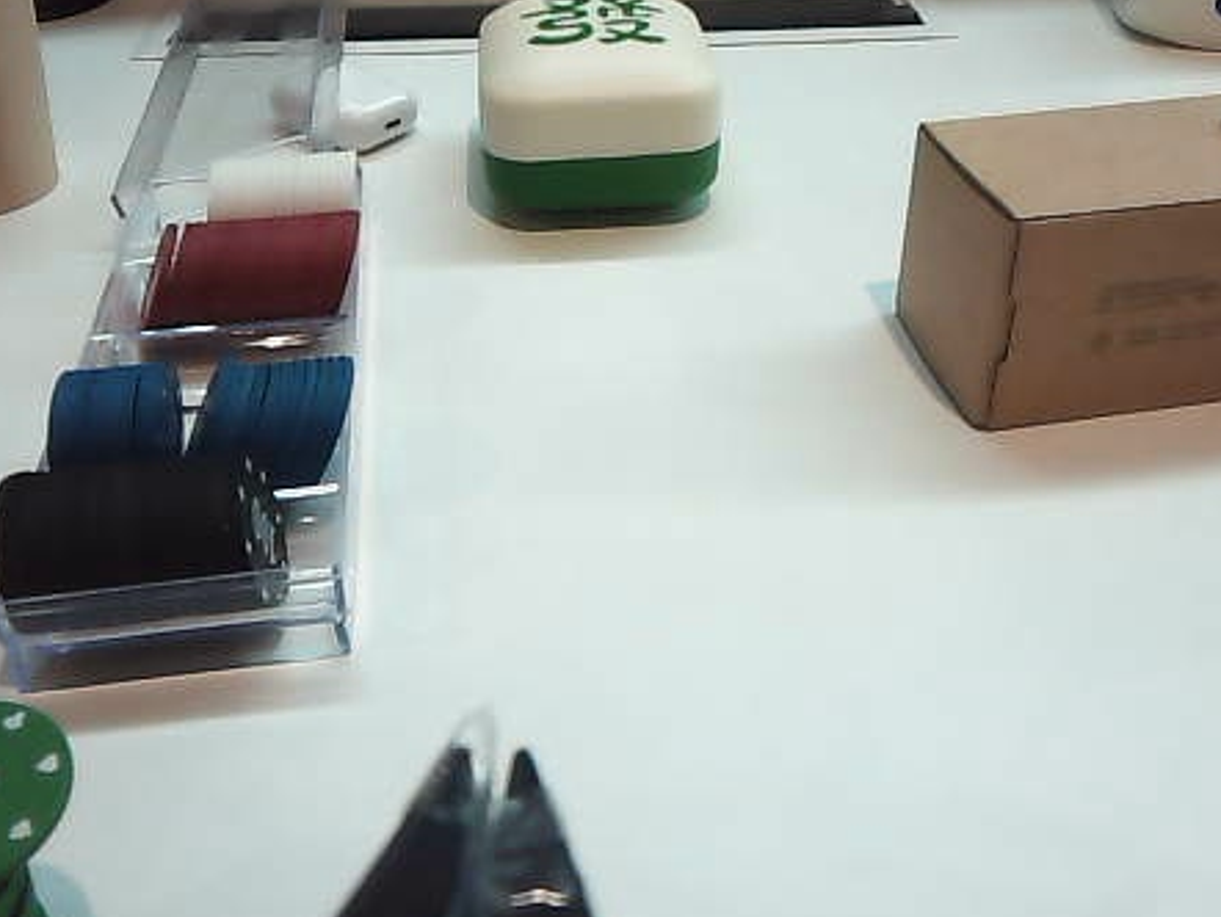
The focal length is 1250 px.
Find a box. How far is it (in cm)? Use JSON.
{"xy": [1109, 261], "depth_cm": 33.2}
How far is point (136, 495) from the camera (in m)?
0.277
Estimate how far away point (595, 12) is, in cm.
46.8
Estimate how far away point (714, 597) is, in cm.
30.3
